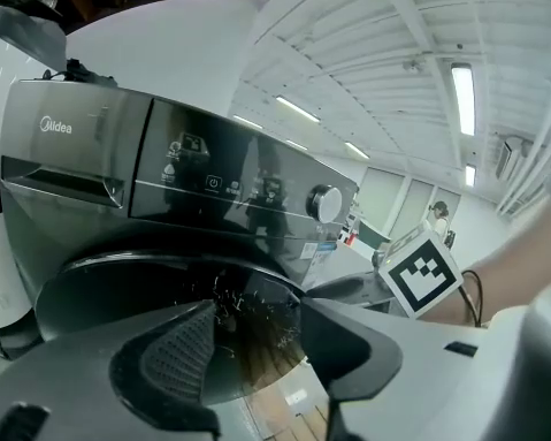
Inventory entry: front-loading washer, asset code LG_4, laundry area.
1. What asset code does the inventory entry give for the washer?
LG_4
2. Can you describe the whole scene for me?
A dark, glossy front-loading appliance fills much of the view, with black gripper jaws reaching toward it from below. Behind it is a bright white room with strip lights on the ceiling and a person in the background. A bare arm and a square black-and-white marker are visible on the right.
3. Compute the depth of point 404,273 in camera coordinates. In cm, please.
About 15.2 centimeters.
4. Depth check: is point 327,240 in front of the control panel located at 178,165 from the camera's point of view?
Nope.
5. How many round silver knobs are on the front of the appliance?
Just one
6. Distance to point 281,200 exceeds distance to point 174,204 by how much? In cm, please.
About 7.4 centimeters.
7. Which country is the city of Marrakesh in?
Marrakesh is in Morocco.
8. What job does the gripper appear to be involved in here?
It seems to be working at the front of a washing machine, near its round door.
